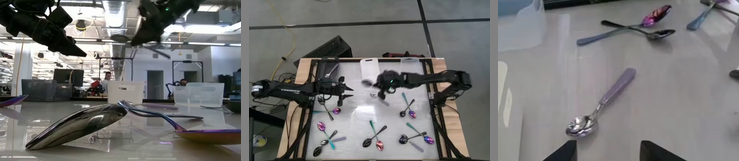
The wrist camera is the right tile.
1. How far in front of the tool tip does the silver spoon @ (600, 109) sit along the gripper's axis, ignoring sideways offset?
21.2 centimetres
